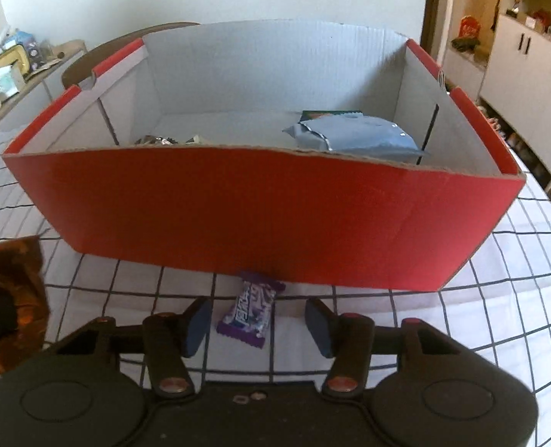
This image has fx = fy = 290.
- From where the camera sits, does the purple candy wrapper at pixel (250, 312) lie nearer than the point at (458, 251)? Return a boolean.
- false
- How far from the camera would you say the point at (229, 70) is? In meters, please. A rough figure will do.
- Estimated at 0.27 meters.
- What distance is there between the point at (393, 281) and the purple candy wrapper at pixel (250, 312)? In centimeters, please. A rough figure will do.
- It comes to 9 centimeters.
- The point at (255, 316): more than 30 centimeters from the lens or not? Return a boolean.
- false
